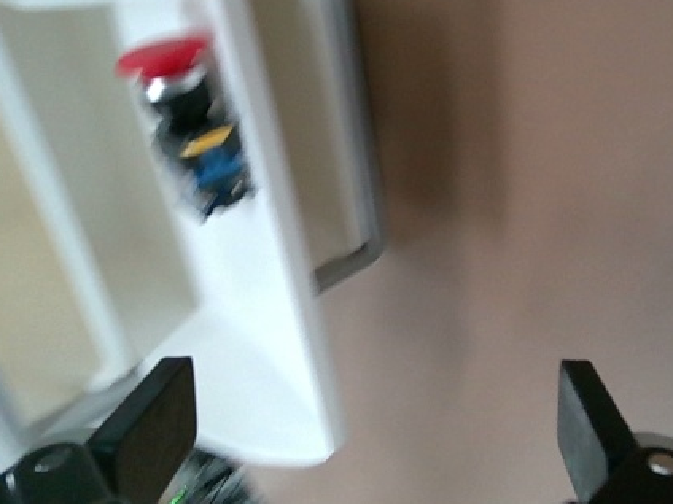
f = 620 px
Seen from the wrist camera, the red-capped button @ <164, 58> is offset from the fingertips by 0.098 m to the left.
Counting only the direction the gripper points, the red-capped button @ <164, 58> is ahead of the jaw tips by 0.110 m.
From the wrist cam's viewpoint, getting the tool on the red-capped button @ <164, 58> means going up.
